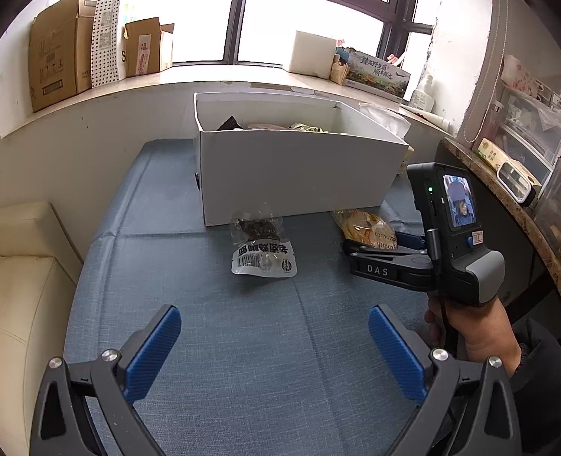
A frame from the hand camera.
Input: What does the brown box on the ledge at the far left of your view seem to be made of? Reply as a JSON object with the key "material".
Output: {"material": "cardboard"}
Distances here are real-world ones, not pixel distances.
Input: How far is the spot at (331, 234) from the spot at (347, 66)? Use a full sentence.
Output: Going straight from the spot at (331, 234) to the spot at (347, 66) covers 684 millimetres.
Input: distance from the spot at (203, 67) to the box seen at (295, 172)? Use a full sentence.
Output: The segment joining the spot at (203, 67) and the box seen at (295, 172) has a length of 698 millimetres.
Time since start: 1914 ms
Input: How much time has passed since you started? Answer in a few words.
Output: 1914 ms
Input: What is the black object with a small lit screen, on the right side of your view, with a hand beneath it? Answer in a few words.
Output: A hand-held gripper device
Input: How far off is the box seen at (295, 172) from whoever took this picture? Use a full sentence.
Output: The estimated depth of the box seen at (295, 172) from the camera is 257 millimetres.
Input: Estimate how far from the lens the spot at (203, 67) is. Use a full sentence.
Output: The camera is separated from the spot at (203, 67) by 634 millimetres.
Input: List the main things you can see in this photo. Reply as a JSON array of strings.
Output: ["table", "large bin", "clear packet with dark contents", "round packet", "hand-held gripper", "hand", "cardboard boxes", "window", "gripper fingers"]
